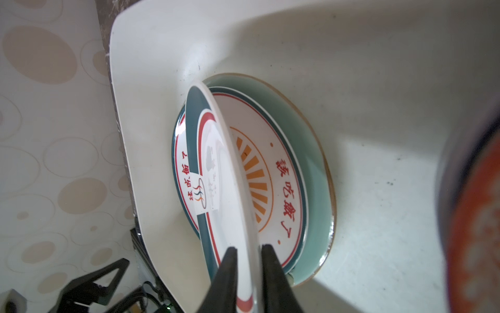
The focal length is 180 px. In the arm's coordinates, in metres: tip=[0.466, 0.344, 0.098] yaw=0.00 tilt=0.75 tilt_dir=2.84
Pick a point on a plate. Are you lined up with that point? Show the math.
Plate: pixel (216, 181)
Going straight down, the gripper lands at: (284, 220)
Offset right in the image ≈ -0.067 m
Offset up in the image ≈ 0.010 m
Image right, in the arm's axes = (cos(yaw), sin(yaw)) = (cos(0.00), sin(0.00)) = (1.000, 0.000)
Image up, in the arm's axes = (-sin(yaw), cos(yaw)) = (0.000, 1.000)
Move = offset right × image right + offset up × image up = -0.067 × (1.000, 0.000) + 0.010 × (0.000, 1.000) = (-0.067, 0.010) m
New position = tip + move = (0.466, 0.344) + (-0.067, 0.010) = (0.399, 0.354) m
Distance to move = √((-0.067)² + 0.010²) = 0.068 m
Lined up (within 0.02 m)? 0.068 ≥ 0.02, so no
